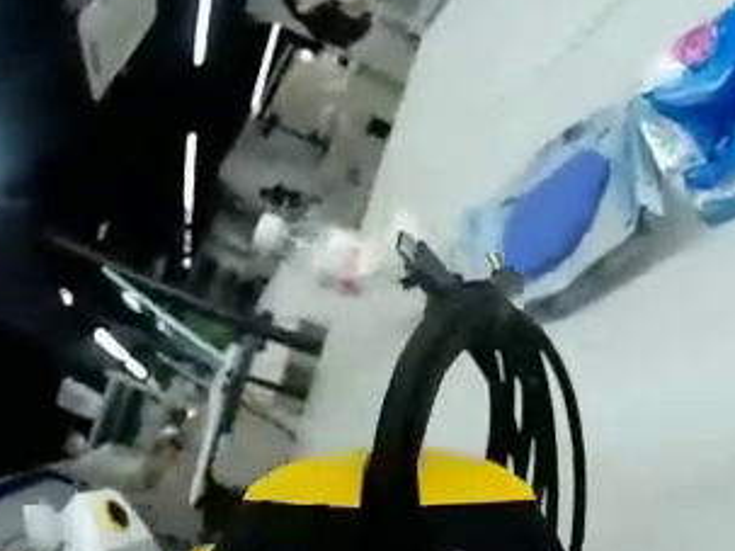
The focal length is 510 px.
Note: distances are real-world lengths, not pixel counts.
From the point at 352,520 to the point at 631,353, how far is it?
0.607 feet

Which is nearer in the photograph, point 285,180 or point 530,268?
point 530,268

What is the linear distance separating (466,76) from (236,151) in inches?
200.75

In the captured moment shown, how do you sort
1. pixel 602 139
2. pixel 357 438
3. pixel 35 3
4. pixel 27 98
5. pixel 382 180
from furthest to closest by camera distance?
pixel 27 98 → pixel 35 3 → pixel 382 180 → pixel 357 438 → pixel 602 139

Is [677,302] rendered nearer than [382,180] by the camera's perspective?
Yes

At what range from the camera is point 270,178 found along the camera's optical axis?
5478 mm

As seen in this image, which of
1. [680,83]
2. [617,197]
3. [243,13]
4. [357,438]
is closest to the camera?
[680,83]

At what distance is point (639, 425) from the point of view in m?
0.193

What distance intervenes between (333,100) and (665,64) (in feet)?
16.770

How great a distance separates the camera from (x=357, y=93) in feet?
14.593

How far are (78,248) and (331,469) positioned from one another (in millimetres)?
922

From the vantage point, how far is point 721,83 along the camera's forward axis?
16.6 centimetres

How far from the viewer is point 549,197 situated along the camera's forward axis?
1.037ft

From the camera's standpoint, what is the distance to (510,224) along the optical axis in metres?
0.356

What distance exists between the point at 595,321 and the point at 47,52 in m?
3.647

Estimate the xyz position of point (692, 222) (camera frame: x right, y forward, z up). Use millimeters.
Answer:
(148, 200, 21)

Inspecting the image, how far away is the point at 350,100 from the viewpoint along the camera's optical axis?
4577mm

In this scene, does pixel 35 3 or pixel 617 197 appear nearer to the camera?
pixel 617 197

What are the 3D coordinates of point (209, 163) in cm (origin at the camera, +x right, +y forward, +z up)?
(-176.0, 543.5, 121.6)

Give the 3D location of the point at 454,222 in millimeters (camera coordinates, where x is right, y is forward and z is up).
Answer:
(88, 509, 53)

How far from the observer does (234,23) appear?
4978mm

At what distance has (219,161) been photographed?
17.831ft

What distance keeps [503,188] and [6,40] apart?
322.6 cm
